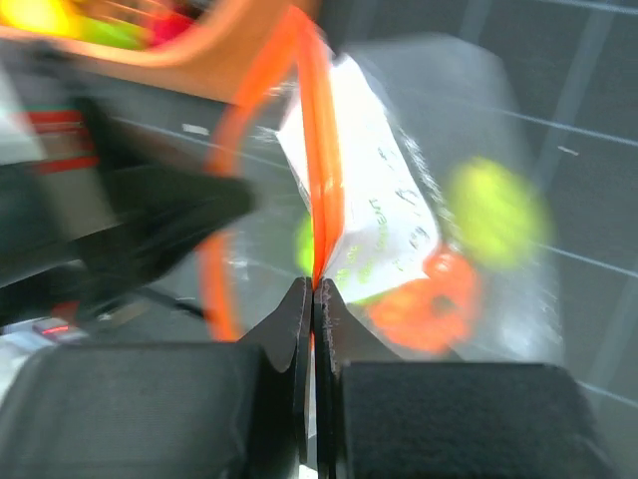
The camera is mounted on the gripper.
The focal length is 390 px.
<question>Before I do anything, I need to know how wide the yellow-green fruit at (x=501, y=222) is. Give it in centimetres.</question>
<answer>7.5 cm</answer>
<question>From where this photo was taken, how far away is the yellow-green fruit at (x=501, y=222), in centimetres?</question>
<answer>36.5 cm</answer>
